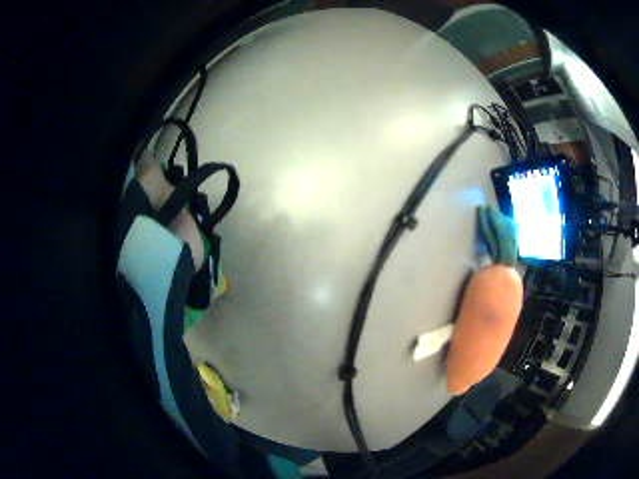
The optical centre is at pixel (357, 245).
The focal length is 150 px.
what depth is the surface at (374, 260) at
1: 11 centimeters 2: 15 centimeters
Answer:
1: 11 centimeters
Please tell me the depth of the surface at (364, 286) as seen from the camera.
1: 11 centimeters 2: 16 centimeters
Answer:
1: 11 centimeters
Between the surface at (364, 286) and the surface at (374, 260), what's the distance?
1: 7 centimeters 2: 2 centimeters 3: 14 centimeters 4: 4 centimeters
Answer:
2: 2 centimeters
